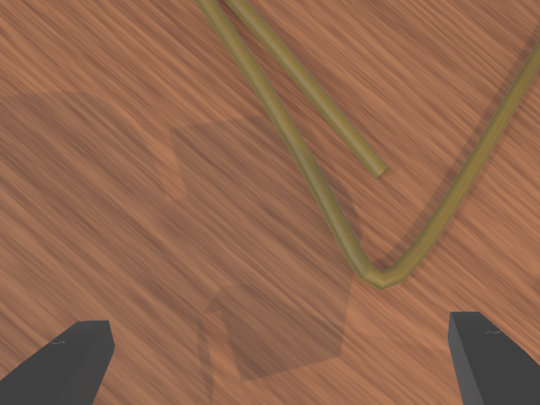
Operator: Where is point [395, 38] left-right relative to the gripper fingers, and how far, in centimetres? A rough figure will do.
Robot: I'd say 3 centimetres to the right.
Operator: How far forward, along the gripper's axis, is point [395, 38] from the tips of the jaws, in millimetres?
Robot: About 92 millimetres along the axis.
